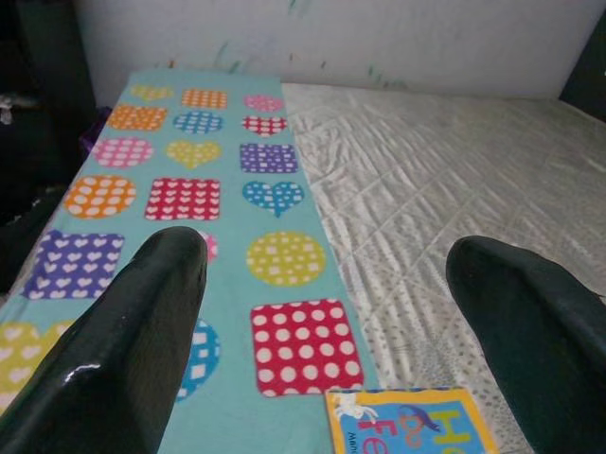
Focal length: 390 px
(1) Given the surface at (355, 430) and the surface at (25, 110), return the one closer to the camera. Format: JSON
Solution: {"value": "surface at (355, 430)"}
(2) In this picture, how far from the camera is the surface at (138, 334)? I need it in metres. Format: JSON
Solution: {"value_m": 0.06}
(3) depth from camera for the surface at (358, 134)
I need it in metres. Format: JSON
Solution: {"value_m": 1.10}
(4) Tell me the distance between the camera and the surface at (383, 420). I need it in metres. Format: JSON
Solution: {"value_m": 0.44}
